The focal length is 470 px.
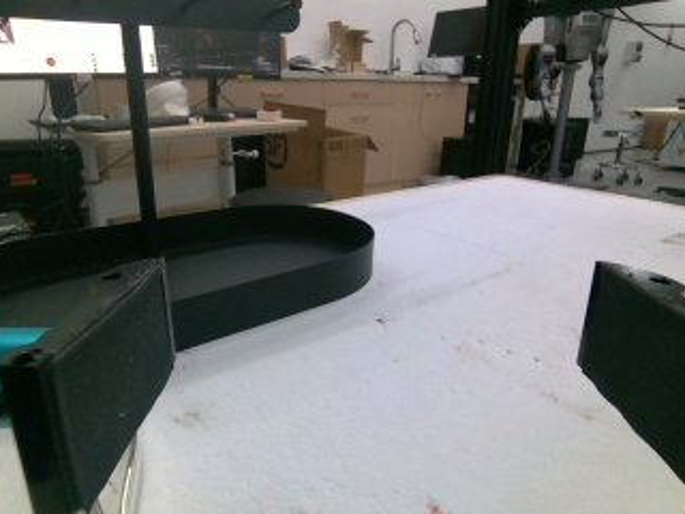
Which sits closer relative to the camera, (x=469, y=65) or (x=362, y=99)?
(x=362, y=99)

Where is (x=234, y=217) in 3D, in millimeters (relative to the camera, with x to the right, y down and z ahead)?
(-97, -36, 414)

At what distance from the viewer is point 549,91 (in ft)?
11.689

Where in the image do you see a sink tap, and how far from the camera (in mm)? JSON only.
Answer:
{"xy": [394, 56], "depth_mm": 3367}

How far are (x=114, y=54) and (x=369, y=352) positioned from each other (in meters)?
1.660

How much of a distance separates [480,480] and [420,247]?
0.870ft

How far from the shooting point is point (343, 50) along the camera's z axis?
3.058m

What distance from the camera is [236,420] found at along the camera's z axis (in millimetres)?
198

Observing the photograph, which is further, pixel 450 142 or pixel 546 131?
pixel 546 131

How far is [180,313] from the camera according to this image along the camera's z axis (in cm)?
24.0

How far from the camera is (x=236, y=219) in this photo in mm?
415

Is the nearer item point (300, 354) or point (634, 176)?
point (300, 354)

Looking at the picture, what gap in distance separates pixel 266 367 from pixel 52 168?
2.675 m

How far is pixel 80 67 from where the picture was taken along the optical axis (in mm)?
1470

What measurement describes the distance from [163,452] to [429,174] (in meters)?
3.383

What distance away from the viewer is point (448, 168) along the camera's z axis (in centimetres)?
338.6

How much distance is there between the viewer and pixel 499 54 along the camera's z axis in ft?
4.885

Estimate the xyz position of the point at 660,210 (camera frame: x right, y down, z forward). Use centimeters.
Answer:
(37.7, -5.5, 55.9)
